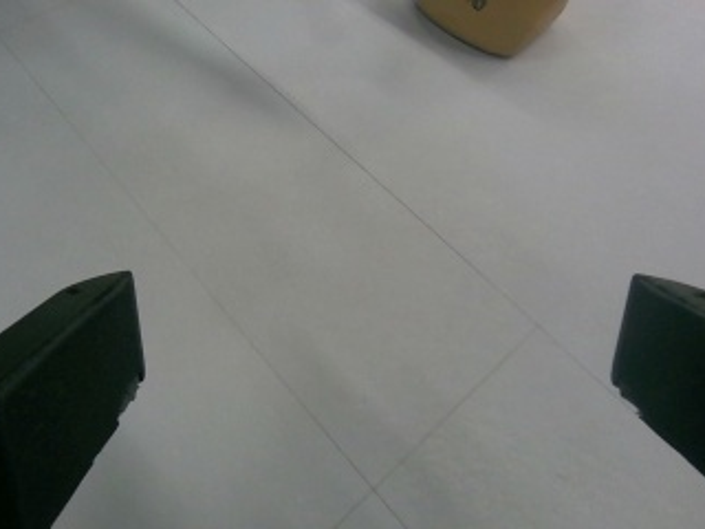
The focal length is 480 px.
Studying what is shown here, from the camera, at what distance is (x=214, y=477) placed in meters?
0.17

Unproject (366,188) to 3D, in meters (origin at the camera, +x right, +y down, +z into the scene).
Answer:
(0.006, -0.035, 0.224)

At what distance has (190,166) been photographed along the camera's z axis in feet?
0.73

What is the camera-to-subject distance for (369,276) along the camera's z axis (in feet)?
0.67

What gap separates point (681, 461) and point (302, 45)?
0.850ft

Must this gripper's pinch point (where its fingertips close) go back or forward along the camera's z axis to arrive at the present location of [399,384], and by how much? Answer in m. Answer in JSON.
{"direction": "forward", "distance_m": 0.072}

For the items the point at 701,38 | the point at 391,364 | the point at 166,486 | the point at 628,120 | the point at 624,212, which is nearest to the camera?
the point at 166,486

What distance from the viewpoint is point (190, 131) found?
9.19 inches

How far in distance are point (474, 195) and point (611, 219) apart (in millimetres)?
63

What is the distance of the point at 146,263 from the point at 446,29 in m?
0.20

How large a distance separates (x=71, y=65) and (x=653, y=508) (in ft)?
1.08

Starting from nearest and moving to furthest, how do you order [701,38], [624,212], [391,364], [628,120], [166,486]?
1. [166,486]
2. [391,364]
3. [624,212]
4. [628,120]
5. [701,38]

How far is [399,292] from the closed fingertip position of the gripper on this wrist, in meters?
0.09

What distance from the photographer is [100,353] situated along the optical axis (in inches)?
2.90

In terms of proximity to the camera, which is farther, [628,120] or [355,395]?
[628,120]

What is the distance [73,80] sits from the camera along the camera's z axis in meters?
0.24

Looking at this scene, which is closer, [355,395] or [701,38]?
[355,395]

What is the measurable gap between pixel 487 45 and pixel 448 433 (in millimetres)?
203

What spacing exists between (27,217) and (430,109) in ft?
0.65

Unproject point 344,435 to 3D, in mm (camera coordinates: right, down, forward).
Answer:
(-3, 62, 174)

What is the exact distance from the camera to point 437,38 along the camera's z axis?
10.79 inches

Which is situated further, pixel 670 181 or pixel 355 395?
pixel 670 181

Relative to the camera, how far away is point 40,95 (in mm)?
237

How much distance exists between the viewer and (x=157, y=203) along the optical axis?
21.3cm

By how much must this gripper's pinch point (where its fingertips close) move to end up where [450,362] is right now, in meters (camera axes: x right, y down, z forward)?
(0.034, 0.032, 0.077)

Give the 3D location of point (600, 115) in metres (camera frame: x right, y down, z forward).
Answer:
(0.129, -0.078, 0.254)

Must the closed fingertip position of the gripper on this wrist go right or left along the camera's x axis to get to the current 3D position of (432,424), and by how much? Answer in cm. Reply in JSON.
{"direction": "right", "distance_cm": 2.6}
